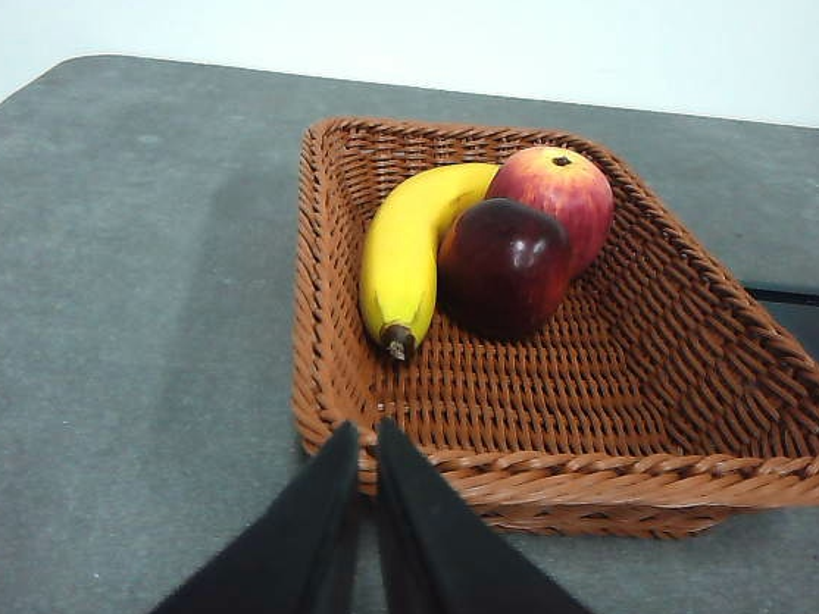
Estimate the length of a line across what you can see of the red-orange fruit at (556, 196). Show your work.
Real size ≈ 6.7 cm
Opposite edges: (513, 154), (604, 242)
Size in the image = √((604 − 513)² + (242 − 154)²) = 127 px
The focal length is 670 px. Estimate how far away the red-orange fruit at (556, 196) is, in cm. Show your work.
Depth = focal length × real size ÷ size in the image = 670 × 6.7 ÷ 127 = 35.3 cm
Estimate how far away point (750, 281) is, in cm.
43.1
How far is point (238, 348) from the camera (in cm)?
32.3
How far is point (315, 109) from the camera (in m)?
0.619
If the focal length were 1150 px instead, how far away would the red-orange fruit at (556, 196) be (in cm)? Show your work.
Depth = focal length × real size ÷ size in the image = 1150 × 6.7 ÷ 127 = 60.7 cm
